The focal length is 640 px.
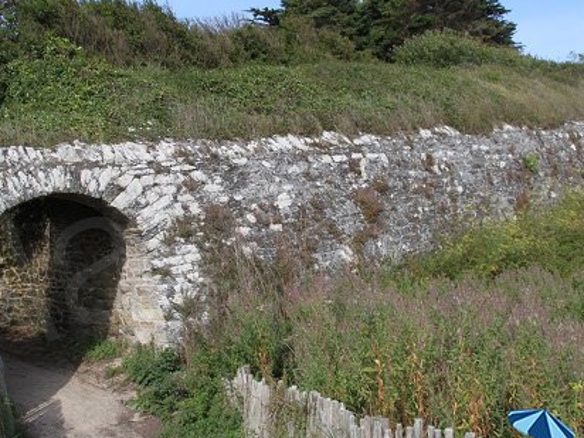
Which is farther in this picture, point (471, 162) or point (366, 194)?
point (471, 162)

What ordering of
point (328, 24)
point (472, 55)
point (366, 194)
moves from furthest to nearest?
point (328, 24) > point (472, 55) > point (366, 194)

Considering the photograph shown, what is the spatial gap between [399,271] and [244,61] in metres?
9.26

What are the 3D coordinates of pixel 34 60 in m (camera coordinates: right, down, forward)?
(-5.29, -3.26, 13.02)

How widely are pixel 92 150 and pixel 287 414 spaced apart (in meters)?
5.20

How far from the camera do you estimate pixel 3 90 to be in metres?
12.5

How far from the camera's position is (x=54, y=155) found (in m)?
9.03

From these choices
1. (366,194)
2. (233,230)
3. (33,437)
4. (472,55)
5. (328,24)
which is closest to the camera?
(33,437)

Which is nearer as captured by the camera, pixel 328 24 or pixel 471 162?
pixel 471 162

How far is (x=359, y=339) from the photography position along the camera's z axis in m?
6.11

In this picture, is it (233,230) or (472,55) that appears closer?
(233,230)

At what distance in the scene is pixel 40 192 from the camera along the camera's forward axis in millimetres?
8756

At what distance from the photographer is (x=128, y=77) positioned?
13.0 metres

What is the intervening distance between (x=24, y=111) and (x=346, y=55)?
1275 centimetres

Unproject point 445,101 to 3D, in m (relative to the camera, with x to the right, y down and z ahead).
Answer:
(3.79, -2.90, 15.87)

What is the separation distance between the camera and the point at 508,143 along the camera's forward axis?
51.3ft

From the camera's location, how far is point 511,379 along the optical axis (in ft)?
16.2

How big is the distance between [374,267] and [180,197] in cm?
374

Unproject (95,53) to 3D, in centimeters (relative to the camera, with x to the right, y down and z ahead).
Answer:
(-458, -387, 1479)

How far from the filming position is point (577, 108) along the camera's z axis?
61.8 feet

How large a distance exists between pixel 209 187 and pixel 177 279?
1.66 meters

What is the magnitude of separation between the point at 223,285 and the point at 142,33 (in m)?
9.05

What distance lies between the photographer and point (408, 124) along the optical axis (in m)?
14.0
